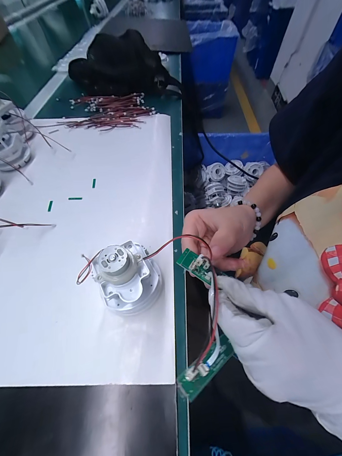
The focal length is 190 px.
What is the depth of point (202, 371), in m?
0.16
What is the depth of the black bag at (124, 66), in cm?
47.3
